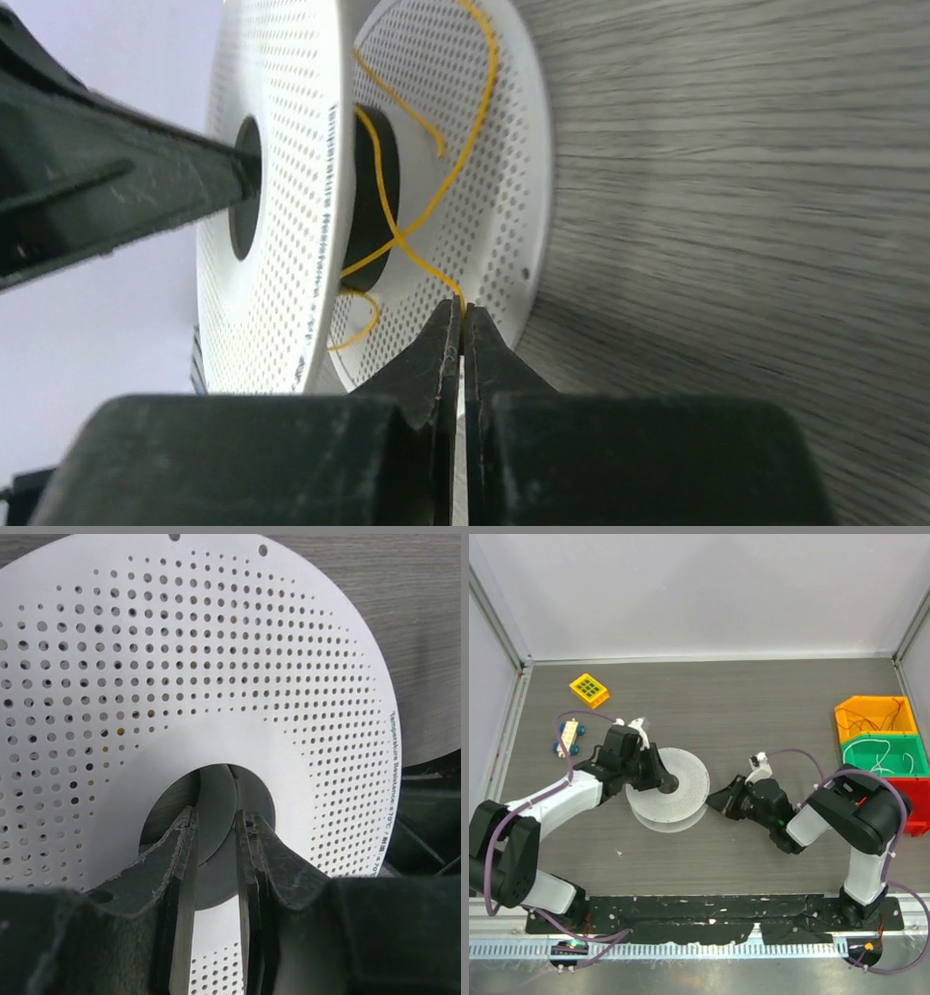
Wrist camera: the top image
In this picture, how far from the camera is point (x=187, y=77)? In m, please. Just the number. 0.598
How much further from the lens than point (x=802, y=12) is the spool at (x=275, y=122)? In m, please. Just the number. 0.055
Which of these two is further from the camera: point (x=560, y=353), point (x=345, y=162)? point (x=560, y=353)
what is distance of point (x=417, y=100) to the camera
In m, please. Just the number. 0.202
Depth to point (x=494, y=343), please. In m, please. Just the number. 0.108
Point (x=560, y=353) is how far from the spool at (x=275, y=122)? In m, please. Just the number. 0.109
In the actual world, point (x=494, y=343) is how far from point (x=345, y=162)? In m, please. Just the number. 0.051
